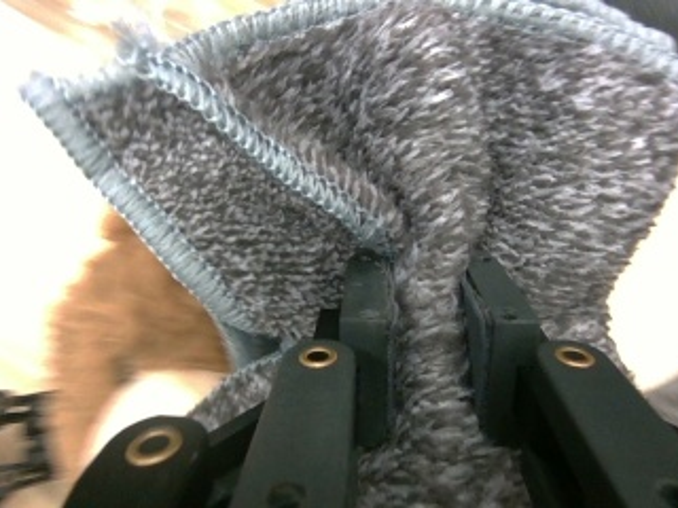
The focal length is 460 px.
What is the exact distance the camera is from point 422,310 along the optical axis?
3.41 inches

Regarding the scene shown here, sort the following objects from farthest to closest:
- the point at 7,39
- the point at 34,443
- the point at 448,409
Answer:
the point at 7,39
the point at 34,443
the point at 448,409

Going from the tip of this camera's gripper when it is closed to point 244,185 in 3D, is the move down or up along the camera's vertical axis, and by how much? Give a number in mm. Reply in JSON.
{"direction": "up", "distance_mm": 20}

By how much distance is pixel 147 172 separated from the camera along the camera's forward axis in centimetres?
9.5

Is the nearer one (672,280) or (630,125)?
(630,125)

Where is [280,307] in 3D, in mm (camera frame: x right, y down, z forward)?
(-13, 12, 103)

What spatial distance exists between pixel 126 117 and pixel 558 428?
0.092 m

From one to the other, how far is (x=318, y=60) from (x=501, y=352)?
65 millimetres

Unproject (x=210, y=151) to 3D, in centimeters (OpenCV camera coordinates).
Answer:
(-2.5, -2.0, 9.4)

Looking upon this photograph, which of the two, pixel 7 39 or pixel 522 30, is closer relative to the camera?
pixel 522 30

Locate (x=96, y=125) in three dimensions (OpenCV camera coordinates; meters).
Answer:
(-0.046, -0.025, 0.092)

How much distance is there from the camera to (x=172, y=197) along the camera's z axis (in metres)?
0.096

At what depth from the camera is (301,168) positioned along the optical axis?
9.1cm

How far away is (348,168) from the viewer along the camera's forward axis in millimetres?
94

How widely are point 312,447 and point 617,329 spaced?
22.2 centimetres

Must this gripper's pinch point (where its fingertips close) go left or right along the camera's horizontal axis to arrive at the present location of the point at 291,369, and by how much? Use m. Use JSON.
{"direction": "left", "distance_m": 0.025}

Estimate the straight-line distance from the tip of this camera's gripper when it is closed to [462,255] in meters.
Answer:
0.023

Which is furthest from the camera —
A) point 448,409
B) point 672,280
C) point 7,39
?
point 7,39

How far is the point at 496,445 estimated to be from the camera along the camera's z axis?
78 millimetres

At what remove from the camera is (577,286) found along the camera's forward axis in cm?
9.7

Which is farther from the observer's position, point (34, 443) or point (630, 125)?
point (34, 443)

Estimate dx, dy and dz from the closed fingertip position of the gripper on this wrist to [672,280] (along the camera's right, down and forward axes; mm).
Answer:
(161, 8, 121)

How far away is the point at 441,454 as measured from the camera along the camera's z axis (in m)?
0.079

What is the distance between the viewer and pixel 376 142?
0.092m

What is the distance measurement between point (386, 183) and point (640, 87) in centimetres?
5.6

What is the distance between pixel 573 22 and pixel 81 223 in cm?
25.4

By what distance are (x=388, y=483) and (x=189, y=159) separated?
72mm
